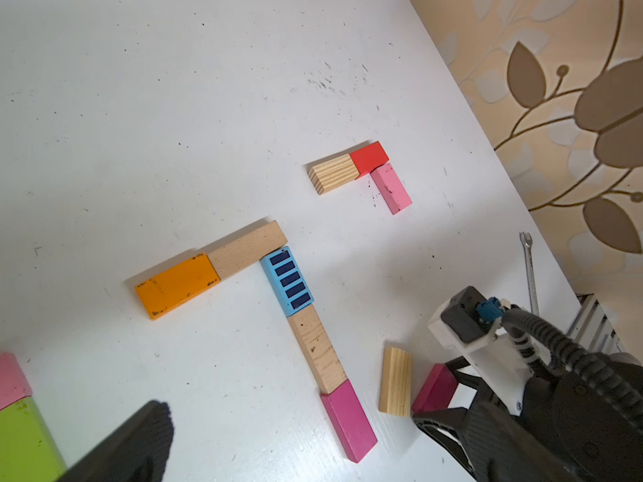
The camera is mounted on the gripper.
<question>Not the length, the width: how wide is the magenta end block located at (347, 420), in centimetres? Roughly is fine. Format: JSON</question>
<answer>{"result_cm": 3}</answer>
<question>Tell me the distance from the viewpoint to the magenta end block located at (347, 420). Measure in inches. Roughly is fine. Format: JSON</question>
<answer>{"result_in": 11}</answer>
